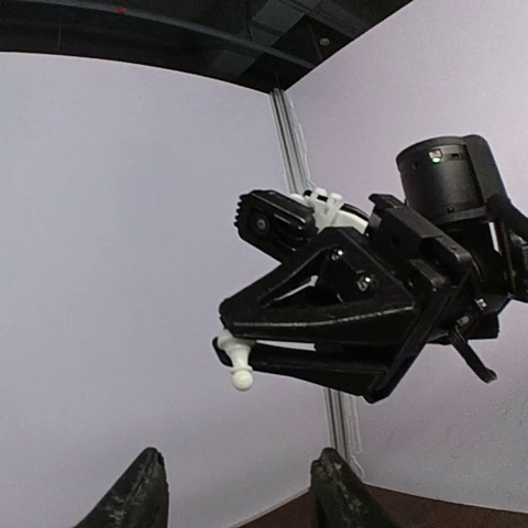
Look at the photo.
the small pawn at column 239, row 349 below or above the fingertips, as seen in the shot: Above.
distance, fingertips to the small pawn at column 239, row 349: 6.4 cm.
